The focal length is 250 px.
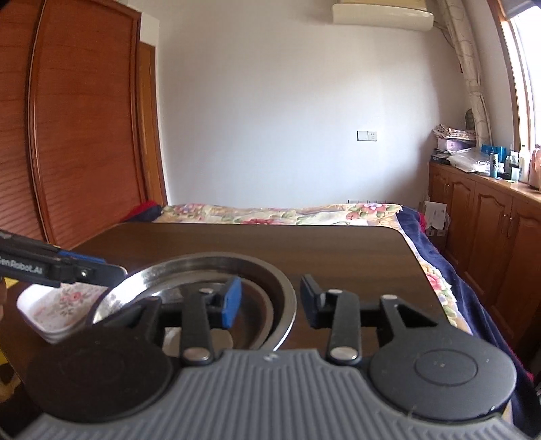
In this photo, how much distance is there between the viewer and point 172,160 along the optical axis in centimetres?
235.1

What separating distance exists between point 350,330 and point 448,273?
0.904m

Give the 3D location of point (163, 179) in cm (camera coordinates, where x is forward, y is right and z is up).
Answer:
(236.5, -113.0, 45.2)

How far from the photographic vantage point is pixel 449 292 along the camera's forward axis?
0.622 m

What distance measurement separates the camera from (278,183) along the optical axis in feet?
7.276

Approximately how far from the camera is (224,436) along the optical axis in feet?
0.116

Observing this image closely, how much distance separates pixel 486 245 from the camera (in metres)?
1.052

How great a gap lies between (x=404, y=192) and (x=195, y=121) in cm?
202.2

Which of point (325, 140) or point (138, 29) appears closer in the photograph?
point (138, 29)

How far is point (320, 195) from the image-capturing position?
85.60 inches

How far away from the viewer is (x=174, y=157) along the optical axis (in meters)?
2.337

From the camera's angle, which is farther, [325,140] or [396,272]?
[325,140]

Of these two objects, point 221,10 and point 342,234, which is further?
point 221,10

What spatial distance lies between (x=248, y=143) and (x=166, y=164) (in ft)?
3.003

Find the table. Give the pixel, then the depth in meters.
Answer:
(271, 244), 0.414 meters

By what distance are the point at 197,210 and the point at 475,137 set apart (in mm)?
2125

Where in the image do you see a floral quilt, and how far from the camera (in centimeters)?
(287, 213), 143.4 centimeters

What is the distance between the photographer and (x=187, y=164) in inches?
91.82

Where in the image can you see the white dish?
(57, 305)

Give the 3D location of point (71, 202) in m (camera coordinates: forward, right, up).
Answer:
(0.861, -0.913, 0.095)

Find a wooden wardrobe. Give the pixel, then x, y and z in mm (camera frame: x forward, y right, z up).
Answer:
(85, 135), at (897, -905, 420)
